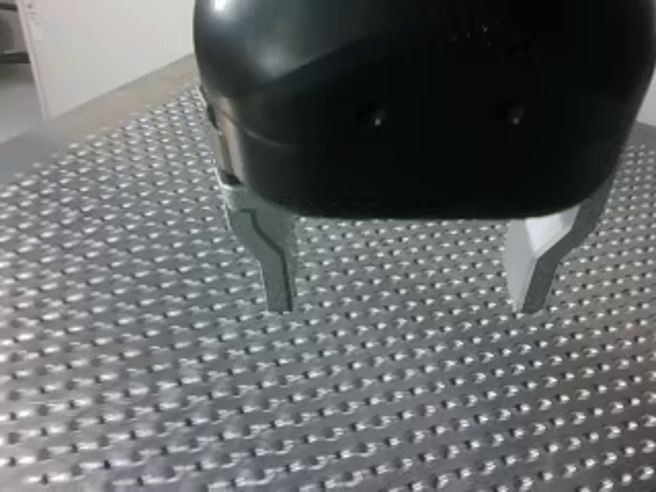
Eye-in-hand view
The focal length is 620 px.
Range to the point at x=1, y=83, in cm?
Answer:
~211.8 centimeters
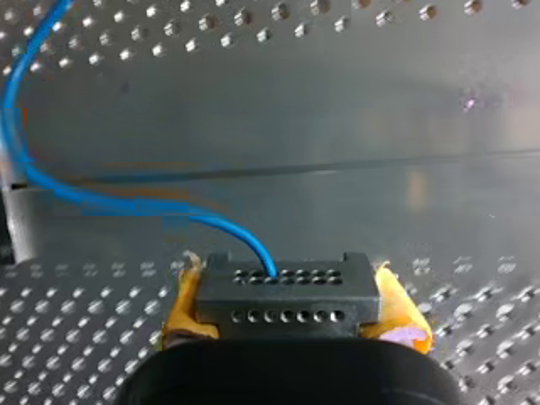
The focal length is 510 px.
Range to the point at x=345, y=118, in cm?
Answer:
~25.9 centimeters
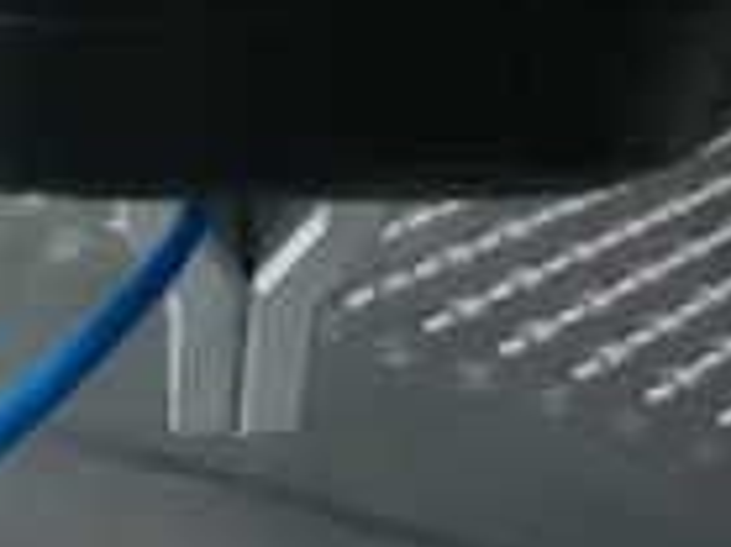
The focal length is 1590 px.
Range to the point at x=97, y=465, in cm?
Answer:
~29.1 centimeters
